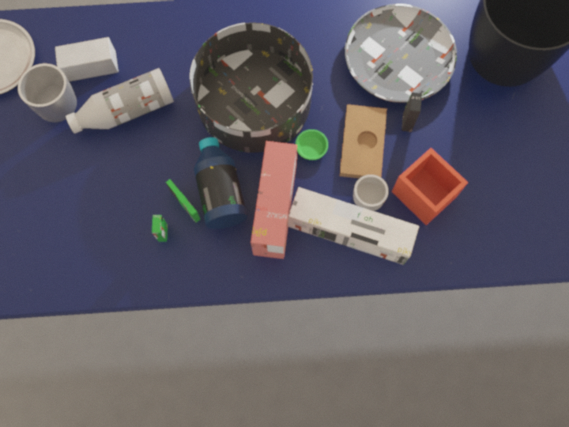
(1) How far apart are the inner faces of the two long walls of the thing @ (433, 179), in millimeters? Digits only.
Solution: 55
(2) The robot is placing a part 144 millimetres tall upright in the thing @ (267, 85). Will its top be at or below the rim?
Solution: No
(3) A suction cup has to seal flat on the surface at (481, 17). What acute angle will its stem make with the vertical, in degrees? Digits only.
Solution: 89
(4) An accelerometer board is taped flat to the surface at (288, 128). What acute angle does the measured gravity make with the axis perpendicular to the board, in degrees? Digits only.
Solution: 90
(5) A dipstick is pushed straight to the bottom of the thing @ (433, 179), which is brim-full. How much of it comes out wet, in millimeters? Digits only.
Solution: 59
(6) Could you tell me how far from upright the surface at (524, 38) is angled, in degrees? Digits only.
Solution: 90
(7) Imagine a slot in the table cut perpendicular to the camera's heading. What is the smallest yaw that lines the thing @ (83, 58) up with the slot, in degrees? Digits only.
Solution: 12
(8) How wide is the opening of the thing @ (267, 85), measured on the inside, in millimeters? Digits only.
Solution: 186
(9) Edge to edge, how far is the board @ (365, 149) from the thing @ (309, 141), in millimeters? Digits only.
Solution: 24
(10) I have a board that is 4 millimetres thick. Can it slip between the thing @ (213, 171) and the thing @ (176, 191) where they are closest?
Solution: Yes
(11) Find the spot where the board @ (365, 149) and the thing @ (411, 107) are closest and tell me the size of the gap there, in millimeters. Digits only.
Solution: 28
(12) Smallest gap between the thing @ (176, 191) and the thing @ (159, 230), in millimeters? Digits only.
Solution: 36
